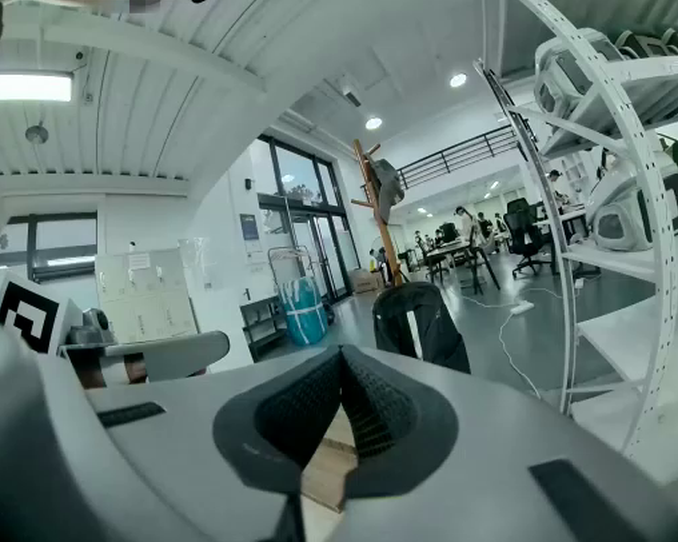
So how far away from us is pixel (300, 115) in this picture?
416 cm
Please tell me whether pixel (284, 309) or pixel (282, 244) is farther from the camera.
pixel (282, 244)
how much behind pixel (393, 311) is pixel (506, 293)
148 cm
What's the as-the-crow-flies distance from pixel (506, 293) to pixel (385, 71)?
536 cm
What is the depth value of pixel (385, 71)?
345 cm
How far into the scene is pixel (423, 151), counting from the camera?
536 cm
